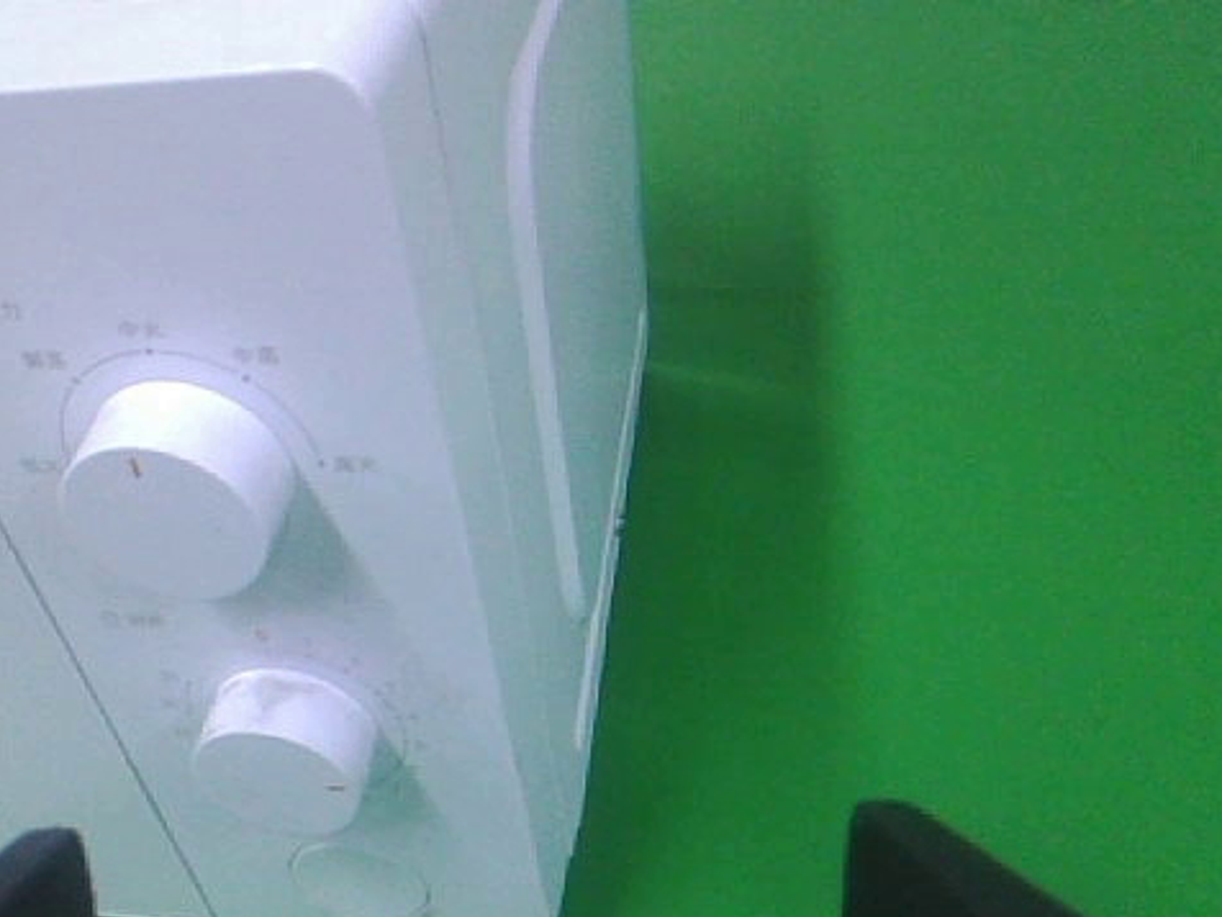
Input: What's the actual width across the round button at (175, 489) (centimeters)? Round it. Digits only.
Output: 3
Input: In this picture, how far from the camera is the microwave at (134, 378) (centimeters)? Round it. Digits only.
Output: 21
